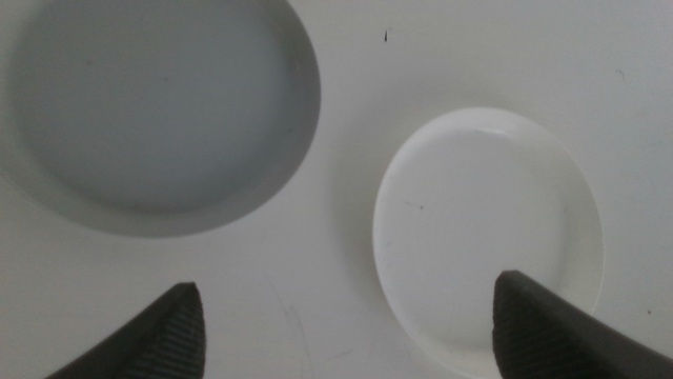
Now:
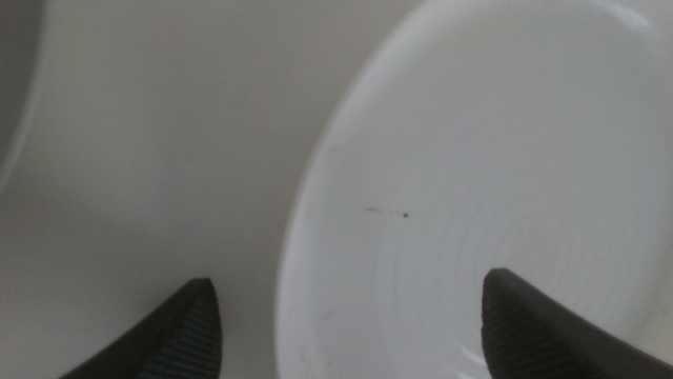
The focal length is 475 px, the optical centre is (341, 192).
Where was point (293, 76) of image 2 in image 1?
[371, 170]
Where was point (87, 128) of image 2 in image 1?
[305, 181]
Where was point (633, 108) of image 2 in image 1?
[521, 196]
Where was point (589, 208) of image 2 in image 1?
[504, 239]
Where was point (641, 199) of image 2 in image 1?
[533, 240]
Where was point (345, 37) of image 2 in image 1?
[389, 158]
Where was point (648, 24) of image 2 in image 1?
[524, 160]
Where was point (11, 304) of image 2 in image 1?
[276, 236]
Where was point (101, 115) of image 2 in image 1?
[309, 177]
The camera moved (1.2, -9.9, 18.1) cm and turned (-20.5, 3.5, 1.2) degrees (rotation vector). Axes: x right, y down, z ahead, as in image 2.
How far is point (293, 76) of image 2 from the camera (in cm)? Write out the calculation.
In image 1: (371, 170)
Lens distortion: small
Corrected for the turn = (371, 170) rotated by (20.5, -3.5, -1.2) degrees = (341, -11)
Parallax in y = -11 − 76 = -87 px
Pixels from centre = -11 − 192 = -203 px
Depth = (focal length × move down − pixels from centre × move ahead) / parallax = (475 × (-9.9) − (-203) × 18.1) / (-87) = (-4702.5 − (-3674.3)) / (-87) = -1028.2 / (-87) = 11.8 cm
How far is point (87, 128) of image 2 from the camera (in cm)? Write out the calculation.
In image 1: (305, 181)
Lens distortion: small
Corrected for the turn = (305, 181) rotated by (20.5, -3.5, -1.2) degrees = (269, 2)
Parallax in x = 269 − 87 = 182 px
Pixels from centre = 269 − 341 = -72 px
Depth = (focal length × move right − pixels from centre × move ahead) / parallax = (475 × 1.2 − (-72) × 18.1) / 182 = (570 − (-1303.2)) / 182 = 1873.2 / 182 = 10.3 cm
